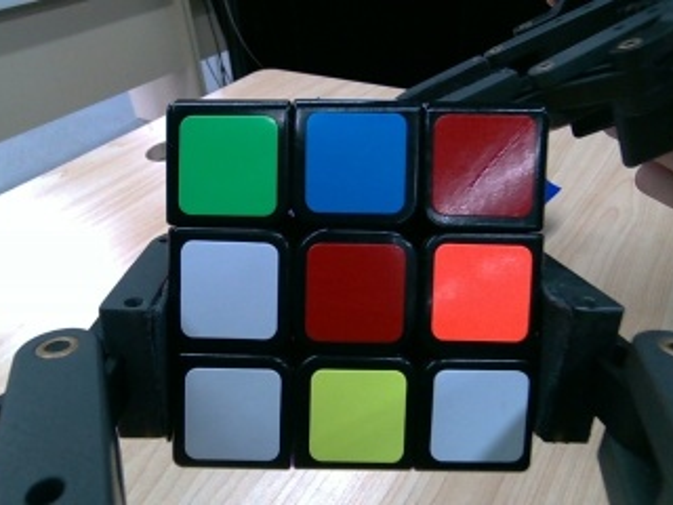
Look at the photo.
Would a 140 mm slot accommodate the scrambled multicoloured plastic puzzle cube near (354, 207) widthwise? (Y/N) Y
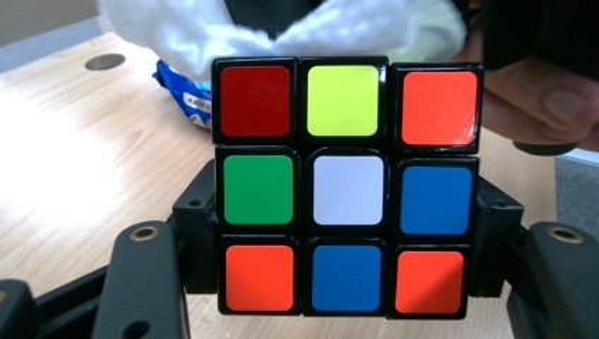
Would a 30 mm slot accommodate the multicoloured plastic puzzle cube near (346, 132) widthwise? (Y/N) N
